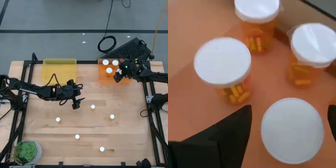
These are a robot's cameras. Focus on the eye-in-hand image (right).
Give me the in-plane correction for aiming the gripper at the white-capped medicine bottle at (291, 130). Give it in inches.
Right: 0.0 inches; down: 0.4 inches.
